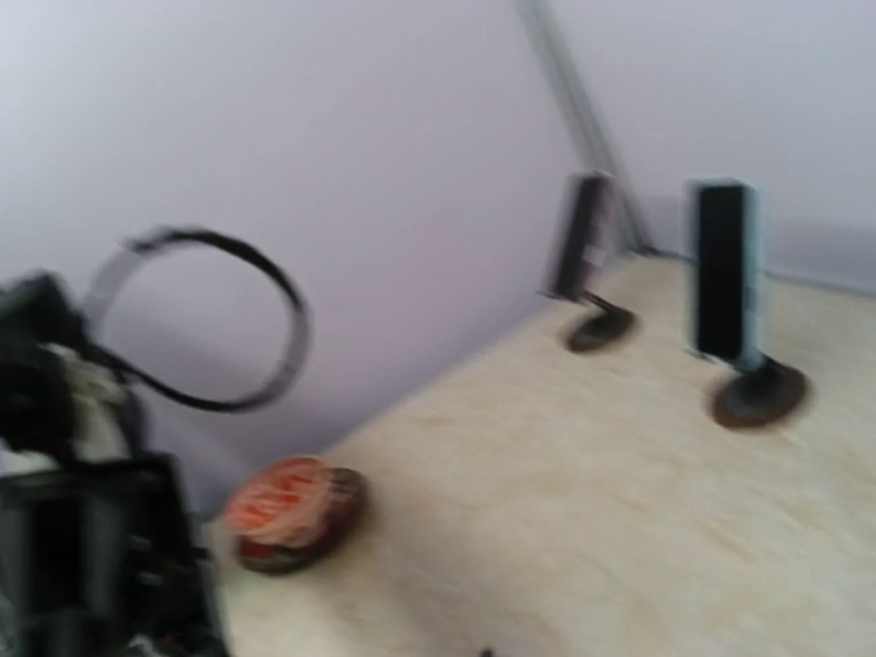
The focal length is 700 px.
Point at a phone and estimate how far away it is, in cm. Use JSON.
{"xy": [726, 222], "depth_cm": 53.4}
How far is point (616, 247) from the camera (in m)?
1.03
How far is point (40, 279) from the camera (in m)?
0.35
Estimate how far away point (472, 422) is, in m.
0.78
